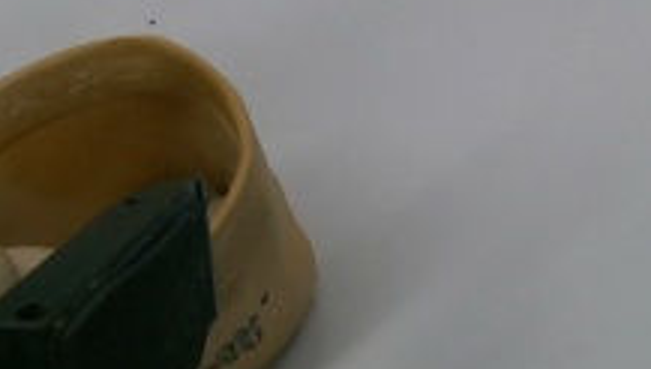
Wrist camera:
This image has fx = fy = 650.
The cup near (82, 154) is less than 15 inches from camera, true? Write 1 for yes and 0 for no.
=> 1
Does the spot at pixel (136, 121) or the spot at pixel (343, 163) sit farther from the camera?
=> the spot at pixel (343, 163)
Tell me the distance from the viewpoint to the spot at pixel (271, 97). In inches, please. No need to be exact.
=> 10 inches
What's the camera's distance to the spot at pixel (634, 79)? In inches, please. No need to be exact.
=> 9 inches
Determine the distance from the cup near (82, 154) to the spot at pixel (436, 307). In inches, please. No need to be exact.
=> 4 inches
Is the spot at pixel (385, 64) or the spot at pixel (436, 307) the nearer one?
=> the spot at pixel (436, 307)
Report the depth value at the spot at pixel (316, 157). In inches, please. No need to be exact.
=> 9 inches
